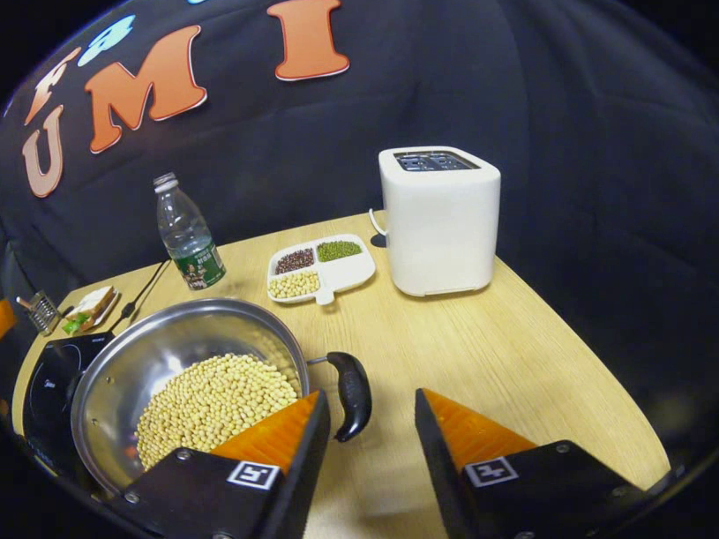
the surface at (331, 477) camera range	155 mm
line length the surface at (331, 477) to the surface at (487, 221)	296 mm
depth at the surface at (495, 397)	194 mm
